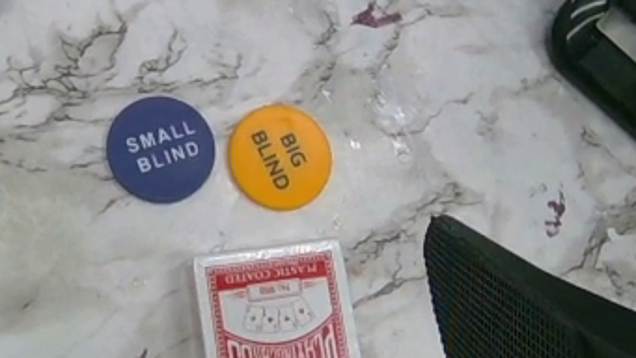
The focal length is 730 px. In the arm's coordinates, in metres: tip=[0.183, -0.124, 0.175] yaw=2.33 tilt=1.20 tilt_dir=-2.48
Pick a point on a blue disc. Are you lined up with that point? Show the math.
Blue disc: at (159, 140)
Spot straight below the gripper: (125, 304)
Error right in the image ≈ 0.011 m
Error up in the image ≈ 0.071 m
Image right, in the arm's axes = (cos(yaw), sin(yaw)) = (cos(2.33), sin(2.33)) = (-0.688, 0.725)
Image up, in the arm's axes = (-sin(yaw), cos(yaw)) = (-0.725, -0.688)
Move = error right × image right + error up × image up = 0.011 × (-0.688, 0.725) + 0.071 × (-0.725, -0.688) = (-0.059, -0.041) m
Target = tip + move = (0.183, -0.124) + (-0.059, -0.041) = (0.124, -0.165) m
Length of the move = √((-0.059)² + (-0.041)²) = 0.072 m
Lined up (within 0.02 m)? 0.072 ≥ 0.02, so no
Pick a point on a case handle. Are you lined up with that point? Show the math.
Case handle: at (594, 64)
Spot straight below the gripper: (125, 304)
Error right in the image ≈ 0.233 m
Error up in the image ≈ 0.125 m
Image right, in the arm's axes = (cos(yaw), sin(yaw)) = (cos(2.33), sin(2.33)) = (-0.688, 0.725)
Image up, in the arm's axes = (-sin(yaw), cos(yaw)) = (-0.725, -0.688)
Move = error right × image right + error up × image up = 0.233 × (-0.688, 0.725) + 0.125 × (-0.725, -0.688) = (-0.251, 0.083) m
Target = tip + move = (0.183, -0.124) + (-0.251, 0.083) = (-0.068, -0.041) m
Length of the move = √((-0.251)² + 0.083²) = 0.264 m
Lined up (within 0.02 m)? 0.264 ≥ 0.02, so no
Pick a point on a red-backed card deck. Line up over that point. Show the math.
Red-backed card deck: at (275, 306)
Spot straight below the gripper: (125, 304)
Error right in the image ≈ 0.059 m
Error up in the image ≈ -0.001 m
Image right, in the arm's axes = (cos(yaw), sin(yaw)) = (cos(2.33), sin(2.33)) = (-0.688, 0.725)
Image up, in the arm's axes = (-sin(yaw), cos(yaw)) = (-0.725, -0.688)
Move = error right × image right + error up × image up = 0.059 × (-0.688, 0.725) + (-0.001) × (-0.725, -0.688) = (-0.040, 0.043) m
Target = tip + move = (0.183, -0.124) + (-0.040, 0.043) = (0.143, -0.081) m
Length of the move = √((-0.040)² + 0.043²) = 0.059 m
Already lined up (within 0.02 m)? 0.059 ≥ 0.02, so no
